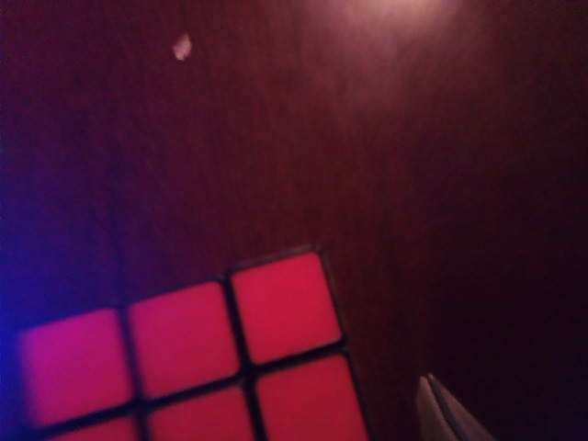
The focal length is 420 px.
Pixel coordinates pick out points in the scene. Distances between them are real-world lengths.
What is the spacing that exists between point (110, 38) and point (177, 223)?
0.073 metres

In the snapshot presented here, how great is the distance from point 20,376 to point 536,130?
7.65 inches

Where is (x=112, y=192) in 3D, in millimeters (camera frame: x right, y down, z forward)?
(-64, -9, 143)

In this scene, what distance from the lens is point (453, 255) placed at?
14.4cm

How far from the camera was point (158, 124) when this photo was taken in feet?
0.484

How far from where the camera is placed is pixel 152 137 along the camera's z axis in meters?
0.147

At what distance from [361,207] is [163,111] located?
0.077 meters

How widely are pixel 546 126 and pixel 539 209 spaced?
0.031m

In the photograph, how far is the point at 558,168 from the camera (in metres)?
0.150

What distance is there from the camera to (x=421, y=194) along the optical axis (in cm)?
14.7

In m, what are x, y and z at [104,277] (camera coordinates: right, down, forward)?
(-0.065, 0.019, 0.139)

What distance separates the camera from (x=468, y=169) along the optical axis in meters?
0.149

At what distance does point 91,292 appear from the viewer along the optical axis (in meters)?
0.138

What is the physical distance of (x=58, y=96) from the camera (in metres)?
0.148

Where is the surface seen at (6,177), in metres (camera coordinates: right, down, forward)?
(-0.100, -0.014, 0.143)

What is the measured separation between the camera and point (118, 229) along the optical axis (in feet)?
0.464

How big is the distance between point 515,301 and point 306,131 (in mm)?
93

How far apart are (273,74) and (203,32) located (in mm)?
30
